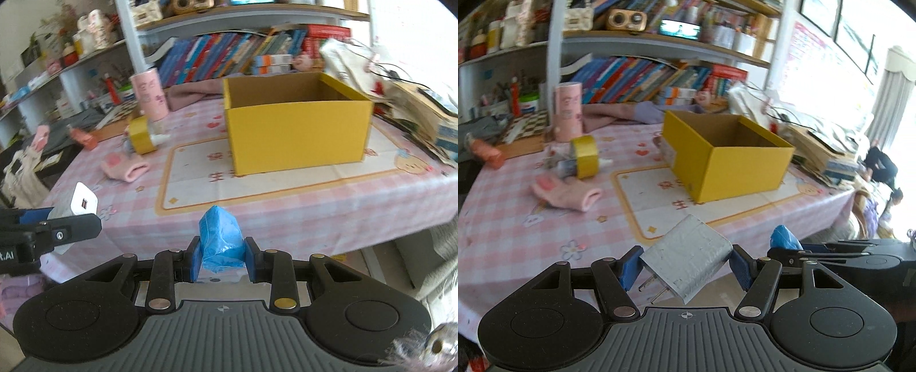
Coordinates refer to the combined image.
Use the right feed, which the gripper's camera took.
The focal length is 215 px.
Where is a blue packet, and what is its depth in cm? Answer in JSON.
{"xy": [784, 242], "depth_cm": 20.3}
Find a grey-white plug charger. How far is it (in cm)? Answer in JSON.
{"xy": [687, 259], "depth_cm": 12.3}
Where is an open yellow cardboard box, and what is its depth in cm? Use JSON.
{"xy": [730, 160], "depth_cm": 36.1}
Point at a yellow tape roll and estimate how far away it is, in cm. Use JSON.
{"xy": [585, 156], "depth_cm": 34.4}
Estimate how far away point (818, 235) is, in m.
0.84
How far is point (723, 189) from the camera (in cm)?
40.1
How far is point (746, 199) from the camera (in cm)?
43.7
